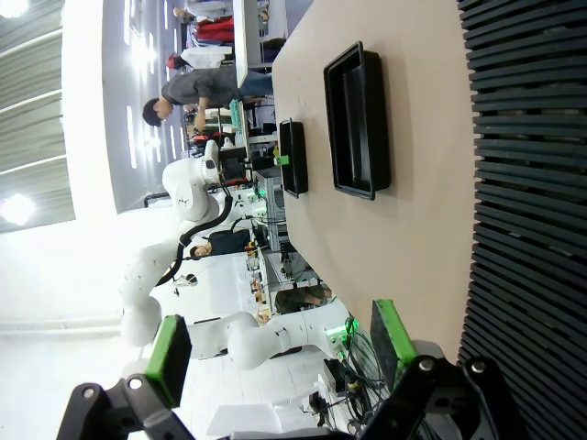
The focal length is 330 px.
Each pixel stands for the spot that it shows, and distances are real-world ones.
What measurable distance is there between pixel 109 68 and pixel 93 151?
4.189ft

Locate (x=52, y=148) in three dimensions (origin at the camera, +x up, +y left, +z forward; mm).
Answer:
(1117, 3395, 3644)

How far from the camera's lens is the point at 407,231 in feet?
1.211

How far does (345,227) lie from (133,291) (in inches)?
25.34

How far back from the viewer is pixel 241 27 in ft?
5.697

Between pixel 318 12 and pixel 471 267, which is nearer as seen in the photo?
pixel 471 267

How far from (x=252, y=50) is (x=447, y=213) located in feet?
6.177

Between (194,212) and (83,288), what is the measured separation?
14.323 feet

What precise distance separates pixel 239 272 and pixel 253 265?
0.140m

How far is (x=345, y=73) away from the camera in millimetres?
448

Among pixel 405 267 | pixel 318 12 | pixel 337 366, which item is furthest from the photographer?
pixel 337 366

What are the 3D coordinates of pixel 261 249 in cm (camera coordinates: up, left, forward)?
(-19.5, 31.4, 298.5)

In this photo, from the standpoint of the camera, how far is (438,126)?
0.279 metres

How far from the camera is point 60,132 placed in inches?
142.67

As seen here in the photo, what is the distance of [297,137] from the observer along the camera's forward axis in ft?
2.473

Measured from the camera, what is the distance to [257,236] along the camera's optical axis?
3178mm

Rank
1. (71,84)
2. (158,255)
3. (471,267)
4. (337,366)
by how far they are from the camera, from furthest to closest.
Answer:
(71,84), (337,366), (158,255), (471,267)

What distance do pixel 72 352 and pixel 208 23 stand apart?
563.4 cm

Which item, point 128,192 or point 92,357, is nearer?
point 92,357

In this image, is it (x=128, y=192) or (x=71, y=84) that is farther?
(x=128, y=192)

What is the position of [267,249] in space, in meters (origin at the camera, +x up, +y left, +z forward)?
(-0.209, 0.283, 3.203)

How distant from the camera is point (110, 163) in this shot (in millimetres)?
3980

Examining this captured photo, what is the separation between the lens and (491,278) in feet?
0.702
